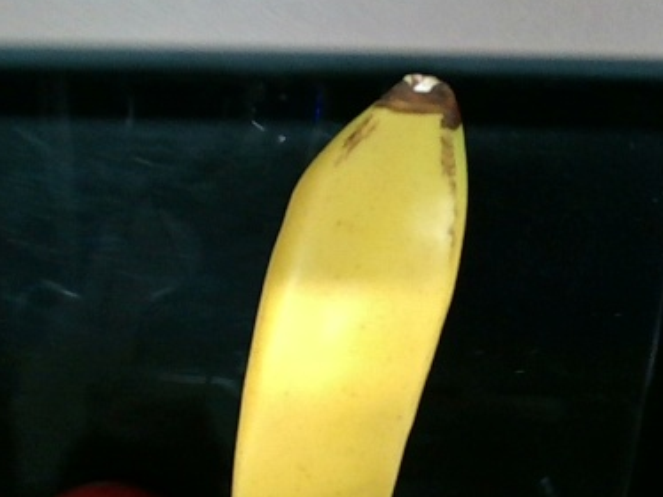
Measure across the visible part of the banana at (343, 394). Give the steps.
Actual size ≈ 3.3 cm
Endpoints: (248, 375), (416, 410)
Apparent size = √((416 − 248)² + (410 − 375)²) = 172 px
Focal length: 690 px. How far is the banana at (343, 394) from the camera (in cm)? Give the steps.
Depth = focal length × actual size / apparent size = 690 × 3.3 / 172 = 13.2 cm
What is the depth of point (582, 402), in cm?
27.1
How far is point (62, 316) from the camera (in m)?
0.252
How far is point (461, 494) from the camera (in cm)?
28.5
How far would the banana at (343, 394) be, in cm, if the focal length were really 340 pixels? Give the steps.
Depth = focal length × actual size / apparent size = 340 × 3.3 / 172 = 6.5 cm
